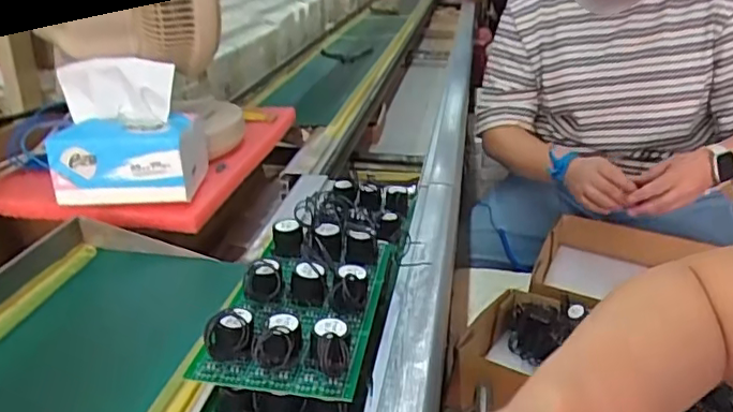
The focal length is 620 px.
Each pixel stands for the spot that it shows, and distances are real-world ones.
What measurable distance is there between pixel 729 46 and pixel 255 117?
696 mm

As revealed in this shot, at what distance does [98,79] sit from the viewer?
61.5 cm

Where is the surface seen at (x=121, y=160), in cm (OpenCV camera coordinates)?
(-23.8, -4.4, 60.5)

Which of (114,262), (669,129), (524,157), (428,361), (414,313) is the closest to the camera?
(428,361)

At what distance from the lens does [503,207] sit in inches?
42.09

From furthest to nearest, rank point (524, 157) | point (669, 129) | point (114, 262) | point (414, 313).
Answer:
point (524, 157), point (669, 129), point (114, 262), point (414, 313)

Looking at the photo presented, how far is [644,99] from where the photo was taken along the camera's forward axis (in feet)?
3.110

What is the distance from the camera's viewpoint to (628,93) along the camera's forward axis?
3.112ft

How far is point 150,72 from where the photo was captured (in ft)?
1.998

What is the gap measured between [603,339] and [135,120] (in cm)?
50.1

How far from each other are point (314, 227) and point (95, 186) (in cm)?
24.1

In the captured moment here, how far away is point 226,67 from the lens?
1286mm

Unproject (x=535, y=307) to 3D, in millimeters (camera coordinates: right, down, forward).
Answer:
(211, 127, 781)

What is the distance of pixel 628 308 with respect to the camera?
0.370m

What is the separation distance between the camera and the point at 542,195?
1.050 m

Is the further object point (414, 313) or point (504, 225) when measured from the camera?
point (504, 225)

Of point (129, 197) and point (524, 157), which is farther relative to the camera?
point (524, 157)

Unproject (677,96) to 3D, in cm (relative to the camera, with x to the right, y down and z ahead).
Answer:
(47.3, -16.7, 94.7)

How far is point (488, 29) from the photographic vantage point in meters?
2.110

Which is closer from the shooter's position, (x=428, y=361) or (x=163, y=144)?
(x=428, y=361)

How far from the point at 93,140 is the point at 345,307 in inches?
12.86

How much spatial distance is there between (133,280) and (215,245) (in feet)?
0.629

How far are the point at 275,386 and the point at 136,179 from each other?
31.2cm
